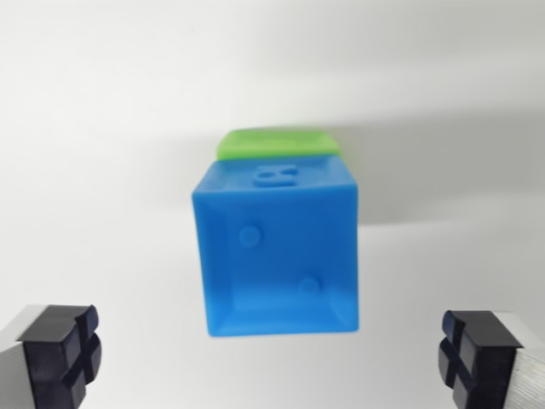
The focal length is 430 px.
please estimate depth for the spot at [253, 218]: 13.9 cm
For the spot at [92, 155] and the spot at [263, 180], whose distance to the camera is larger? the spot at [92, 155]
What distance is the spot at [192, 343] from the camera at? 27.2 cm
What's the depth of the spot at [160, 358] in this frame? 27.5 cm
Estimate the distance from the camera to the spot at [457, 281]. 25.8 cm
